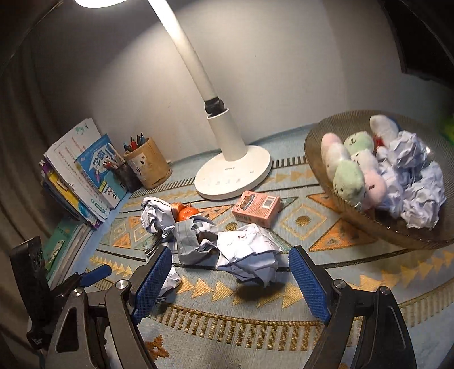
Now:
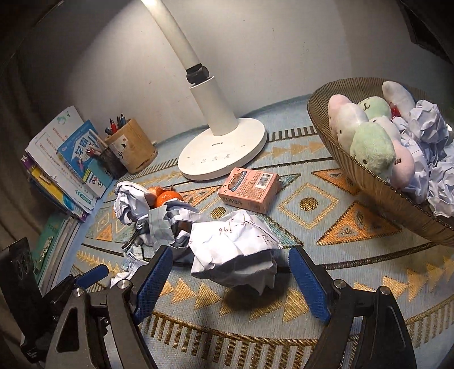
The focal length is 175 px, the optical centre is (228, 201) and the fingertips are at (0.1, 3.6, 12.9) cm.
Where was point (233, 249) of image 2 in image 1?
[249, 249]
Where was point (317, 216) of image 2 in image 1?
[309, 230]
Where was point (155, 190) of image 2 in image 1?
[178, 206]
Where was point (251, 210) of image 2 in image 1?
[259, 225]
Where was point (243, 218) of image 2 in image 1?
[254, 229]
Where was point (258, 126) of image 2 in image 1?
[264, 154]
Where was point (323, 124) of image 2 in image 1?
[316, 157]
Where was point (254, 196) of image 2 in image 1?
[261, 214]
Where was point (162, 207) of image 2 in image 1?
[189, 220]
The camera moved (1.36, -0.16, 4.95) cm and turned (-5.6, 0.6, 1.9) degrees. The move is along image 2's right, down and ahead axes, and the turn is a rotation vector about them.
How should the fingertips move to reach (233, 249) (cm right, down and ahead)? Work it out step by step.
In image 1: (249, 249)
Lens distortion: small
Without the rotation = (249, 249) rotated by (5.6, -0.6, -1.9) degrees = (248, 230)
Parallax in y = 230 - 249 = -19 px
Pixels from centre = 230 - 201 = 29 px
Depth = (focal length · move down - pixels from centre · move ahead) / parallax = (175 · (-0.16) - 29 · 4.95) / (-19) = (-28 - 143.55) / (-19) = -171.55 / (-19) = 9.0 cm
Right of the camera = (x - centre x) · depth / focal length = (233 - 228) · 9.0 / 175 = 0.3 cm
Down from the camera = (y - centre y) · depth / focal length = (249 - 201) · 9.0 / 175 = 2.5 cm
From the fingertips = (right, down, depth) - fingertips = (0.3, 2.5, 9.0) - (0.1, 3.6, 12.9) = (0.2, -1.1, -3.9) cm
Is that point where the fingertips would close? no
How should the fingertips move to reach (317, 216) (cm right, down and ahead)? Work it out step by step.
In image 1: (309, 230)
Lens distortion: small
Without the rotation = (309, 230) rotated by (5.6, -0.6, -1.9) degrees = (307, 210)
Parallax in x = 307 - 317 = -10 px
Pixels from centre = 307 - 228 = 79 px
Depth = (focal length · move right - pixels from centre · move ahead) / parallax = (175 · 1.36 - 79 · 4.95) / (-10) = (238 - 391.05) / (-10) = -153.05 / (-10) = 15.3 cm
Right of the camera ≈ 8.6 cm
Down from the camera ≈ 1.5 cm
From the fingertips = (right, down, depth) - fingertips = (8.6, 1.5, 15.3) - (0.1, 3.6, 12.9) = (8.5, -2.1, 2.4) cm
Is that point where the fingertips would close? no
